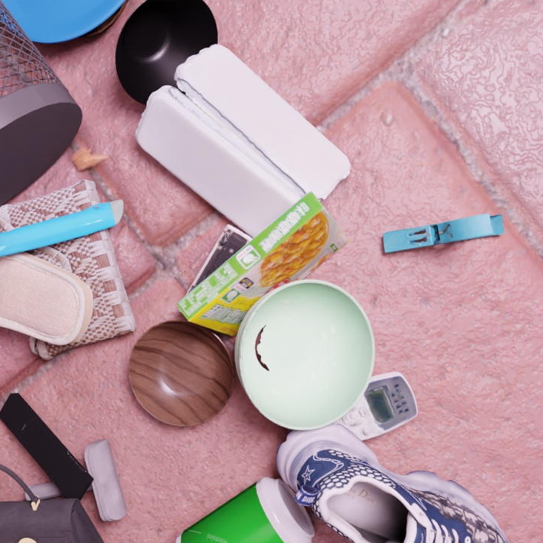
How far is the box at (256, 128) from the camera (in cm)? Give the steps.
Edge pixels: (177, 66), (325, 199)
Actual size across the line of sight ≈ 21.5 cm
Size in the image = √((325 - 177)² + (199 - 66)²) = 199 px
Focal length ≈ 690 px
Distance from the camera = focal length · actual size / size in the image = 690 · 21.5 / 199 = 74.5 cm
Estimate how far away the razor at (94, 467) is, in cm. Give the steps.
Edge pixels: (29, 487), (121, 488)
Actual size across the line of sight ≈ 10.6 cm
Size in the image = √((121 - 29)² + (488 - 487)²) = 92 px
Distance from the camera = focal length · actual size / size in the image = 690 · 10.6 / 92 = 79.5 cm
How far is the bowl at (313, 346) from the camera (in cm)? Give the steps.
Edge pixels: (304, 279), (304, 430)
Actual size across the line of sight ≈ 15.7 cm
Size in the image = 430 - 279 = 151 px
Distance from the camera = focal length · actual size / size in the image = 690 · 15.7 / 151 = 71.7 cm
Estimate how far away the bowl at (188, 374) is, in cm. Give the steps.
Edge pixels: (128, 374), (235, 374)
Actual size across the line of sight ≈ 12.0 cm
Size in the image = 235 - 128 = 107 px
Distance from the camera = focal length · actual size / size in the image = 690 · 12.0 / 107 = 77.4 cm
